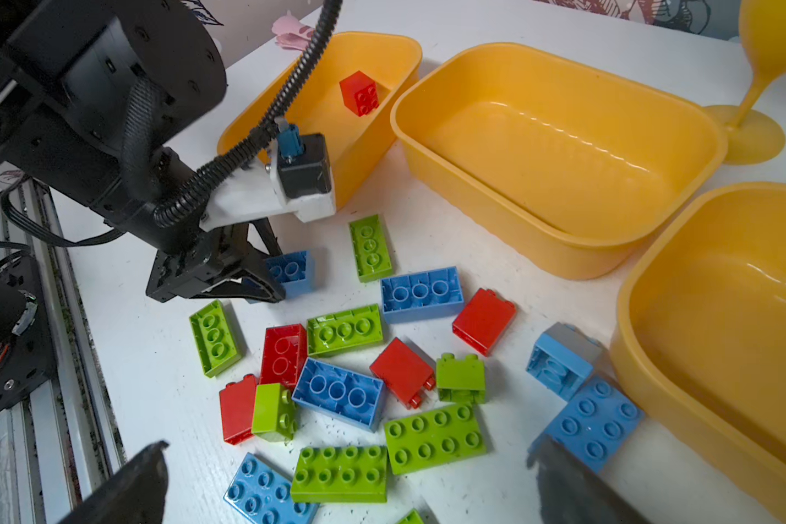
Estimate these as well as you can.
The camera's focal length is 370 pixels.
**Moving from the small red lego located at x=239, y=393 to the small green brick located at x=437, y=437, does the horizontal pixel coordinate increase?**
Yes

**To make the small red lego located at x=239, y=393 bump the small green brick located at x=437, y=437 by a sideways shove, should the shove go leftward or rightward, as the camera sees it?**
Rightward

